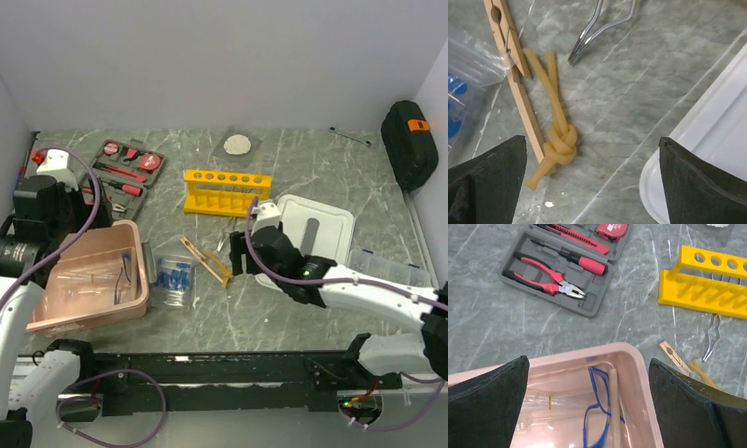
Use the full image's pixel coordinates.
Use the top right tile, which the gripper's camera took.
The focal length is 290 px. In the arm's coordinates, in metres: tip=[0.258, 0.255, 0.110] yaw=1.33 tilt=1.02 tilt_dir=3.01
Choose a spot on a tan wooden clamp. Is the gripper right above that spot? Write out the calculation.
Tan wooden clamp: pixel (516, 75)
Spot straight below the gripper: (616, 144)
Gap right in the picture: about -0.090 m
Gap up in the picture: about 0.061 m
Picture right, in the arm's axes = (cos(yaw), sin(yaw)) = (cos(1.33), sin(1.33)) = (0.238, 0.971)
Picture up, in the arm's axes = (-sin(yaw), cos(yaw)) = (-0.971, 0.238)
Move = gap right * picture right + gap up * picture up = -0.090 * (0.238, 0.971) + 0.061 * (-0.971, 0.238) = (-0.081, -0.073) m
Target = tip + move = (0.258, 0.255) + (-0.081, -0.073) = (0.177, 0.182) m
Distance to move = sqrt((-0.081)^2 + (-0.073)^2) = 0.109 m
Lined up (within 0.02 m)? 0.109 >= 0.02, so no
